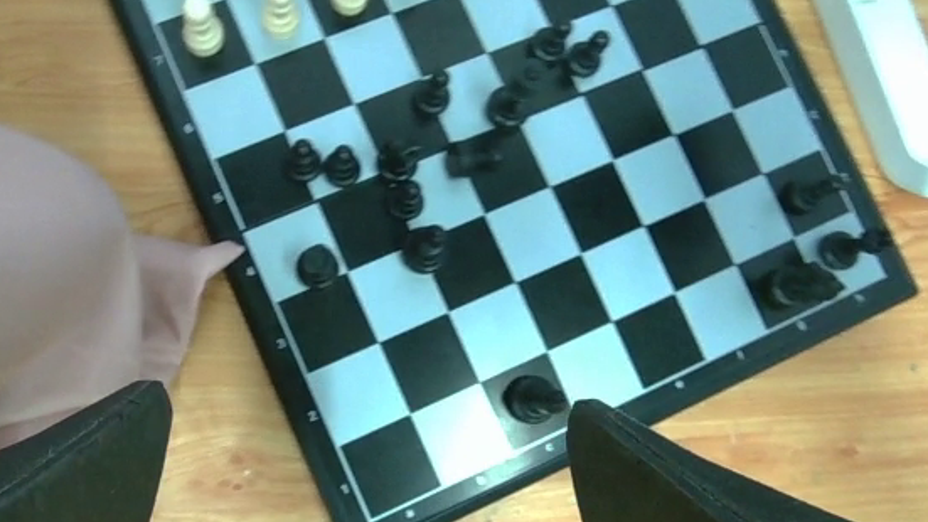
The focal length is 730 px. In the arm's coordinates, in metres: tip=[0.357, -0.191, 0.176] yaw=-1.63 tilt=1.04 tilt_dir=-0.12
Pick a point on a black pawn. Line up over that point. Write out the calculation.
Black pawn: at (536, 401)
Where the gripper would land: (331, 423)
Error right in the image ≈ 0.083 m
Error up in the image ≈ 0.010 m
Image right, in the arm's axes = (cos(yaw), sin(yaw)) = (cos(-1.63), sin(-1.63)) = (-0.059, -0.998)
Image up, in the arm's axes = (-sin(yaw), cos(yaw)) = (0.998, -0.059)
Move = error right × image right + error up × image up = 0.083 × (-0.059, -0.998) + 0.010 × (0.998, -0.059) = (0.005, -0.083) m
New position = tip + move = (0.357, -0.191) + (0.005, -0.083) = (0.362, -0.274) m
Distance to move = √(0.005² + (-0.083)²) = 0.083 m
Lined up already (within 0.02 m)? 0.083 ≥ 0.02, so no
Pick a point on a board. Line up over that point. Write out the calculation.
Board: at (620, 234)
Where the gripper would land: (331, 423)
Error right in the image ≈ 0.122 m
Error up in the image ≈ 0.082 m
Image right, in the arm's axes = (cos(yaw), sin(yaw)) = (cos(-1.63), sin(-1.63)) = (-0.059, -0.998)
Image up, in the arm's axes = (-sin(yaw), cos(yaw)) = (0.998, -0.059)
Move = error right × image right + error up × image up = 0.122 × (-0.059, -0.998) + 0.082 × (0.998, -0.059) = (0.075, -0.127) m
New position = tip + move = (0.357, -0.191) + (0.075, -0.127) = (0.432, -0.318) m
Distance to move = √(0.075² + (-0.127)²) = 0.147 m
Lined up already (within 0.02 m)? 0.147 ≥ 0.02, so no
